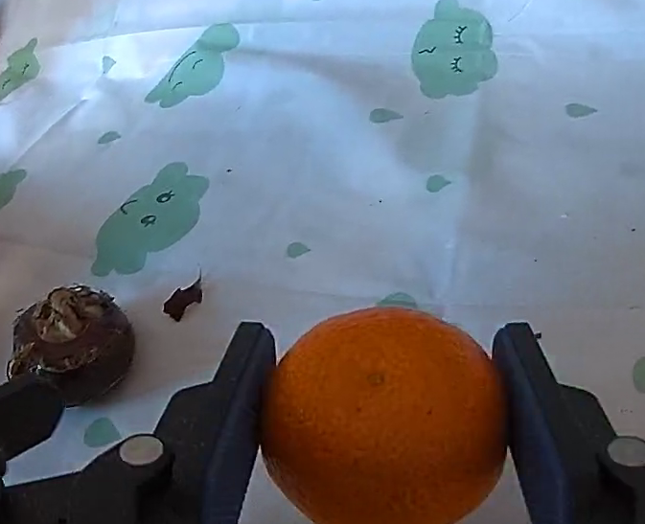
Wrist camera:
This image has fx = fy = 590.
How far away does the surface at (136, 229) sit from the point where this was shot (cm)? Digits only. 23.6
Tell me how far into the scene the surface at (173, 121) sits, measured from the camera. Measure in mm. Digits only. 293
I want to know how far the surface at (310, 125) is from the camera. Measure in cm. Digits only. 25.7
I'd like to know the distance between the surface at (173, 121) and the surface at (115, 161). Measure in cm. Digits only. 3.8
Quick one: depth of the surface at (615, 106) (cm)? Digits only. 22.8
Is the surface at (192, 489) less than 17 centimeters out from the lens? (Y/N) Y.
